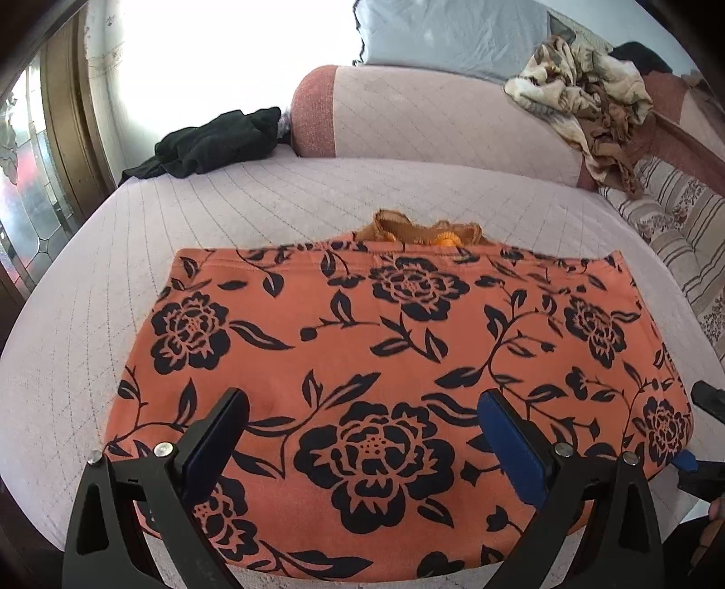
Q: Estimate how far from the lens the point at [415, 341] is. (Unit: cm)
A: 17.4 centimeters
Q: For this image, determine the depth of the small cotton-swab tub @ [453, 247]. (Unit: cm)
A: This photo doesn't show any small cotton-swab tub.
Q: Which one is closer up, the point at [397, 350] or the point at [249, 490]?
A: the point at [249, 490]
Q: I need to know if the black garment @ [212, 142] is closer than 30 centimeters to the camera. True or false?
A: false
